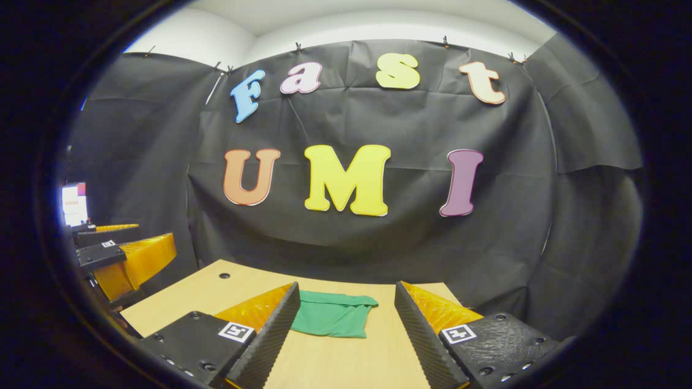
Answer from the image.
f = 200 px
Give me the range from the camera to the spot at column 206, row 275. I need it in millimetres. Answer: 626 mm
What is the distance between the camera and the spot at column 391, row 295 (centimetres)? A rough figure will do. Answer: 66 cm
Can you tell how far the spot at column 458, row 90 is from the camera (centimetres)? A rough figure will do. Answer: 65 cm
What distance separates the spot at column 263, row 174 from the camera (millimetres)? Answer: 831 mm
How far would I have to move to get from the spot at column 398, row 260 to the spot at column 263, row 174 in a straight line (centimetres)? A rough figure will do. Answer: 74 cm
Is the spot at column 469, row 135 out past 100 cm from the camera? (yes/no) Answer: No
